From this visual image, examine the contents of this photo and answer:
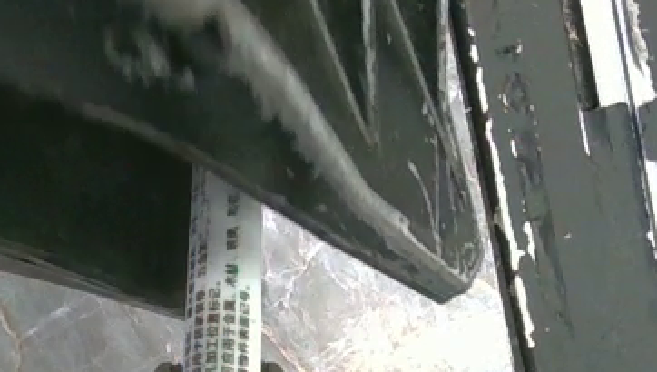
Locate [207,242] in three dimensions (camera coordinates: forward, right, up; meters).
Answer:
(0.116, -0.018, -0.008)

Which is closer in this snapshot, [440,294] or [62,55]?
[62,55]

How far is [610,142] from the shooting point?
1.120ft

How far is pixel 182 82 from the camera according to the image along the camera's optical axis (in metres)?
0.064

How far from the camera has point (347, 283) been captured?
32.4 cm

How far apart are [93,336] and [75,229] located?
21.5cm

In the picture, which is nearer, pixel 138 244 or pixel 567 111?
pixel 138 244

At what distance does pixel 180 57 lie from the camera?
0.061 m

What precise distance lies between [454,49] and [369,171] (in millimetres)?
250

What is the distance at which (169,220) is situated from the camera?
0.127m

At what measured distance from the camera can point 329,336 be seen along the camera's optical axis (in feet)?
1.057

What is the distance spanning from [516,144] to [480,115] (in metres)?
0.019

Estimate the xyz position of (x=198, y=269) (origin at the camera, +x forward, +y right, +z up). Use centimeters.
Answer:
(11.5, -1.9, -1.2)

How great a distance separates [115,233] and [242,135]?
0.165 ft

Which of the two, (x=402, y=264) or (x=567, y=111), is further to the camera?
(x=567, y=111)

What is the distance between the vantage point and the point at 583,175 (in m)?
0.339

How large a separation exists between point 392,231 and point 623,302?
0.268 meters

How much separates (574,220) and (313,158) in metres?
0.276

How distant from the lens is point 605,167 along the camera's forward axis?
0.341 meters

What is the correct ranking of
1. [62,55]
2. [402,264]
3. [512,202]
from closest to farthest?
[62,55] < [402,264] < [512,202]

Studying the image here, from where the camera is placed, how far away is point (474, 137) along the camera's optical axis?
0.337 meters

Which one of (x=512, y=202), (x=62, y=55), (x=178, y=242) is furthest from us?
(x=512, y=202)

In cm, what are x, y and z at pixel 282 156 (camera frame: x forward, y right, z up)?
(7.8, -0.5, 0.3)
